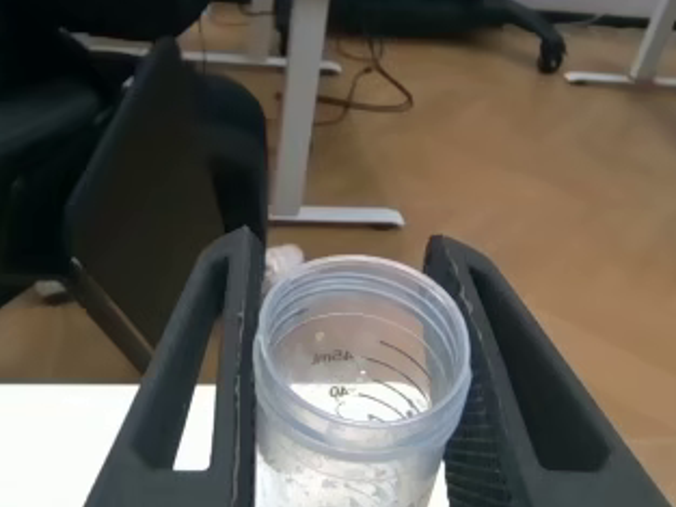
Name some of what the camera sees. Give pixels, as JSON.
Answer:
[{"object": "clear test tube", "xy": [348, 413]}]

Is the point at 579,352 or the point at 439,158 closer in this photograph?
the point at 579,352

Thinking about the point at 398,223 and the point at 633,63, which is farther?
the point at 633,63

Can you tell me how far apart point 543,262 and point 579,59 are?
1.497 metres

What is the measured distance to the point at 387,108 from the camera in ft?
7.597

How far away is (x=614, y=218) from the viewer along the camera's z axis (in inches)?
76.71

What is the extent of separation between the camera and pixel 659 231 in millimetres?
1927

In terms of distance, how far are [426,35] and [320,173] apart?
124.6cm

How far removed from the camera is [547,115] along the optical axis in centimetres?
242.9

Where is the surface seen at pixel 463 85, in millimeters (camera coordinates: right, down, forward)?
(436, -590, 2542)

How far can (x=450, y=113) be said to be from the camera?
2.346 metres

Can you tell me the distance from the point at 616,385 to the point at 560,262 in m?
0.404

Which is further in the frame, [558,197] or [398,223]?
[558,197]

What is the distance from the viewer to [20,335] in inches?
50.98

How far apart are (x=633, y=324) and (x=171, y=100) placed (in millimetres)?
1197

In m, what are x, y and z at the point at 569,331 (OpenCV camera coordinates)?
(0.495, 0.169, 1.541)

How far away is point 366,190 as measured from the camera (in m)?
1.889

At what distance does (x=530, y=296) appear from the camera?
63.89 inches
